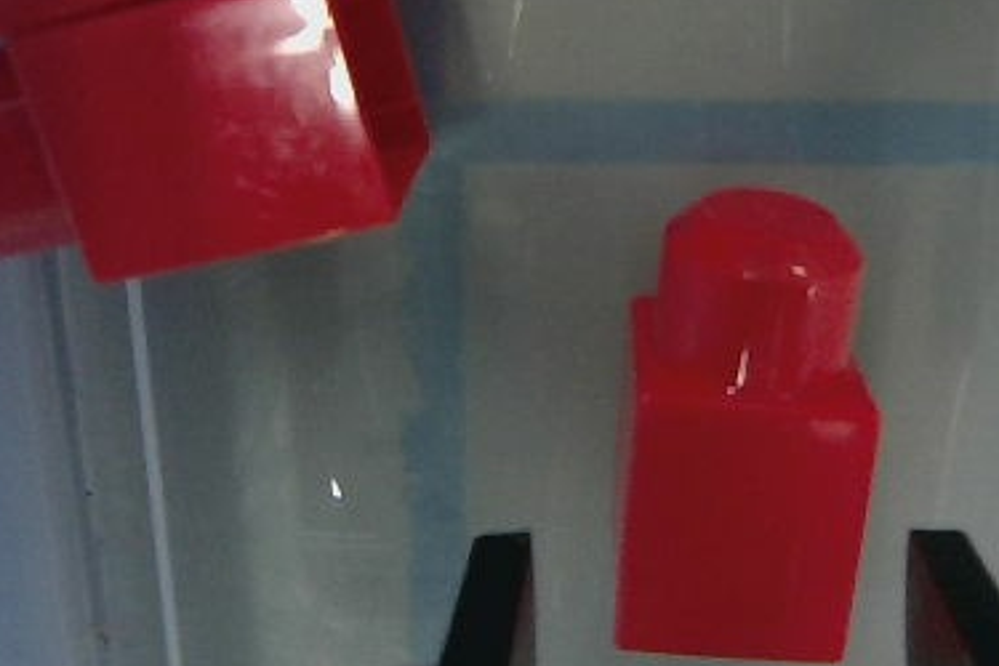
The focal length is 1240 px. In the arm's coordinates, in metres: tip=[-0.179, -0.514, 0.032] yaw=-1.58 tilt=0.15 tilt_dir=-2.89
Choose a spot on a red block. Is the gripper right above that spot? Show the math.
Red block: pixel (744, 435)
Spot straight below the gripper: (718, 602)
Gap right in the picture ≈ 0.002 m
Gap up in the picture ≈ 0.027 m
Picture right, in the arm's axes = (cos(yaw), sin(yaw)) = (cos(-1.58), sin(-1.58)) = (-0.009, -1.000)
Picture up, in the arm's axes = (-sin(yaw), cos(yaw)) = (1.000, -0.009)
Move = gap right × picture right + gap up × picture up = 0.002 × (-0.009, -1.000) + 0.027 × (1.000, -0.009) = (0.027, -0.002) m
New position = tip + move = (-0.179, -0.514) + (0.027, -0.002) = (-0.152, -0.516) m
Distance to move = √(0.027² + (-0.002)²) = 0.027 m
Lined up (within 0.02 m)? 0.027 ≥ 0.02, so no
